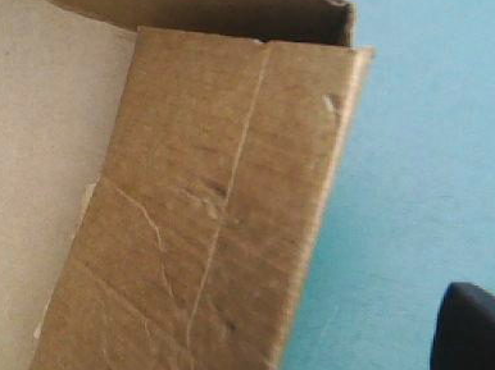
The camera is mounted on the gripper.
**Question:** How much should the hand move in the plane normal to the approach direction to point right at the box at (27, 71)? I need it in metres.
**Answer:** left by 0.070 metres and up by 0.015 metres

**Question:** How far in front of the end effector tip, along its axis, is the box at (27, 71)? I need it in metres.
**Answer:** 0.150 metres

